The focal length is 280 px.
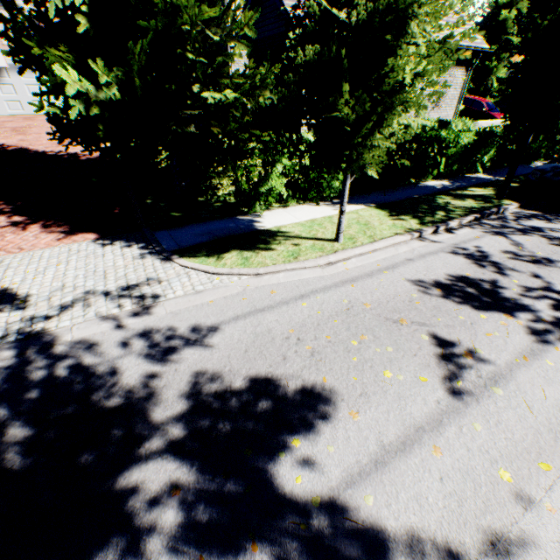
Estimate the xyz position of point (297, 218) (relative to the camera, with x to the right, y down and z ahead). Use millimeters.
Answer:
(489, -1768, 8023)

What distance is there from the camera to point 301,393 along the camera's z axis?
3477 mm

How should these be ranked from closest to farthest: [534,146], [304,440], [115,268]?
1. [304,440]
2. [115,268]
3. [534,146]

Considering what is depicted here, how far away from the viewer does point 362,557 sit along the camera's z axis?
2.26 meters

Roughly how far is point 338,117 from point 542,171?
8938 millimetres

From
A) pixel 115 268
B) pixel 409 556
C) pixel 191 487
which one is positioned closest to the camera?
pixel 409 556

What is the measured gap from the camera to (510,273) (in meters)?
5.88

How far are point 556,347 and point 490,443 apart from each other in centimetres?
228

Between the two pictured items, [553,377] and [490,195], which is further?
[490,195]

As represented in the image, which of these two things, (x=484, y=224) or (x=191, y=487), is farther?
(x=484, y=224)

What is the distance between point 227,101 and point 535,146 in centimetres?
1536

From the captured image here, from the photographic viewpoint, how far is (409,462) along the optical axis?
2.85 m

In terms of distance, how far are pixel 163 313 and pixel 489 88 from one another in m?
37.2

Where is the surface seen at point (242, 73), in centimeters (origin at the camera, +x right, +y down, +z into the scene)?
(-102, -567, 771)

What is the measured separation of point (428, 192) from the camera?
33.7ft

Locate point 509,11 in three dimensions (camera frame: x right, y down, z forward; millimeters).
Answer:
(20098, -23466, 24500)

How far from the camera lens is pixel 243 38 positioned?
43.7ft

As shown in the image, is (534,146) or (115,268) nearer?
(115,268)

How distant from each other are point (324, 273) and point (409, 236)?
9.48 feet

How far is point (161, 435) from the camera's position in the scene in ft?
9.96

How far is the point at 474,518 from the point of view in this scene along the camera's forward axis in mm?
2479

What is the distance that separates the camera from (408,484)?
269 centimetres

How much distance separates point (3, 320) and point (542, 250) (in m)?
11.1
